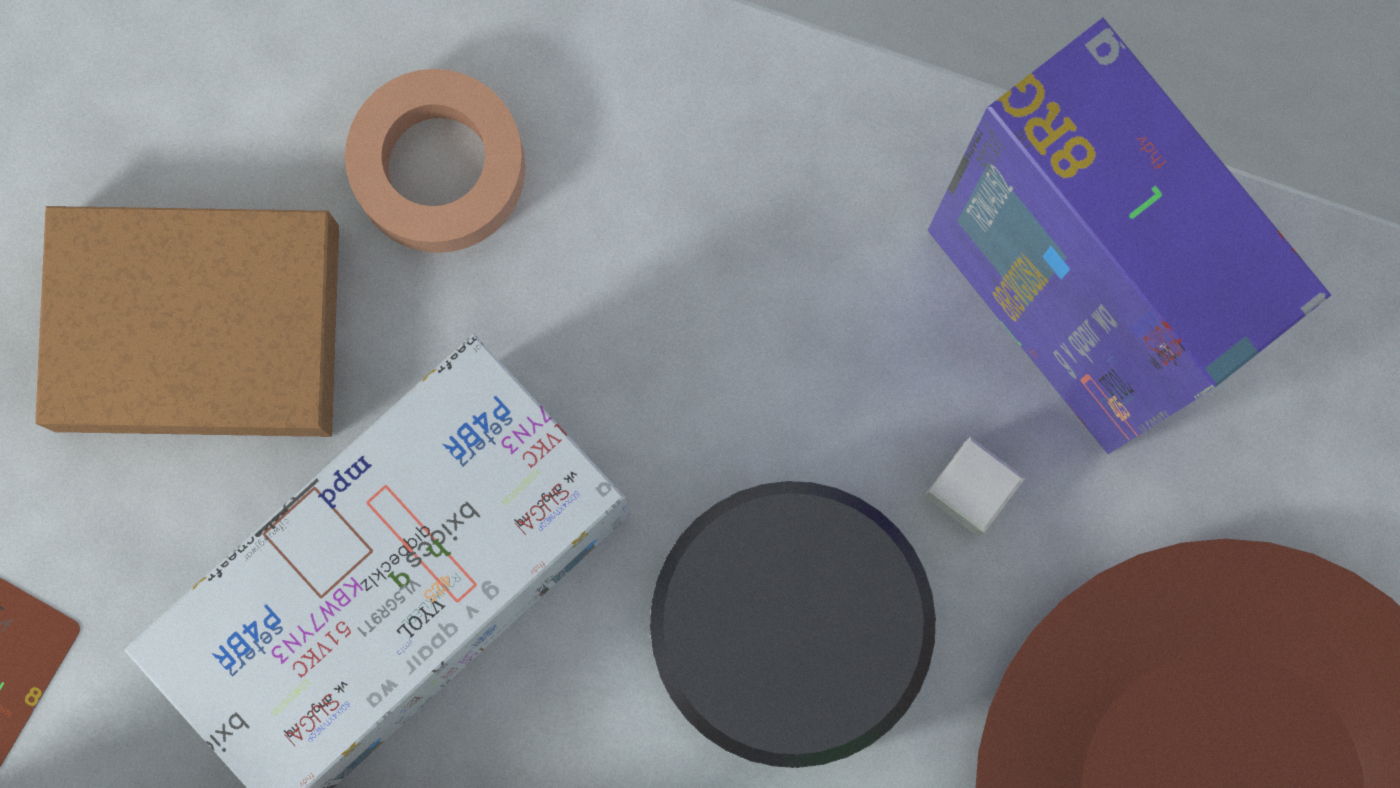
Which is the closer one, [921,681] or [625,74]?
[921,681]

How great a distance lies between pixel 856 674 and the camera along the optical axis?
775mm

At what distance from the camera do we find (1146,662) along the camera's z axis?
2.642 feet

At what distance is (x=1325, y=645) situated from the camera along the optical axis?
2.629 feet

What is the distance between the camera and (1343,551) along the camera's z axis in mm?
815

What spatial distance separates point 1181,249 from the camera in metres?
0.65

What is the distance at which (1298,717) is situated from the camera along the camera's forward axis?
0.81 metres

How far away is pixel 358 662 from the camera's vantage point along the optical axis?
74.3 cm

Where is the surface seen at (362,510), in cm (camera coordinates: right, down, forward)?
(-9.6, 3.3, 74.8)

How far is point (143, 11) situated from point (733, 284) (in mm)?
207

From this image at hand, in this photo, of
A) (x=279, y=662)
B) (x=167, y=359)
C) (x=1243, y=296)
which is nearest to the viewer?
(x=1243, y=296)

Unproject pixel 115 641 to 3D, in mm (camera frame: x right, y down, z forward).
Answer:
(-180, 76, 811)

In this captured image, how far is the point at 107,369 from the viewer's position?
31.28 inches

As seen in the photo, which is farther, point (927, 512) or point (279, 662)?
point (927, 512)

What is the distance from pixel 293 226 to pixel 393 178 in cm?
4.3

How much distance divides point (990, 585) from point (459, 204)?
0.662 ft

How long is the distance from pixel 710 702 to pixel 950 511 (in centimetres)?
9.7
